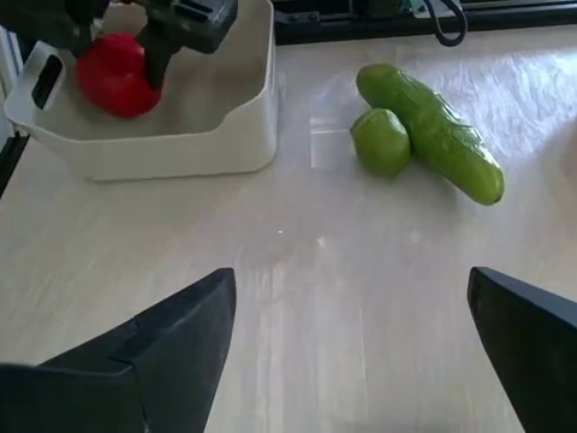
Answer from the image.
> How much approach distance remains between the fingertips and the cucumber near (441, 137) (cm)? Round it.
20
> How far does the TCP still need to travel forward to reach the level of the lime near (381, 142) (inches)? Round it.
8
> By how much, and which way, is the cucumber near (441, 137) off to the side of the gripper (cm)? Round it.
8 to the right
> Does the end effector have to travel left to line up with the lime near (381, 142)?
no
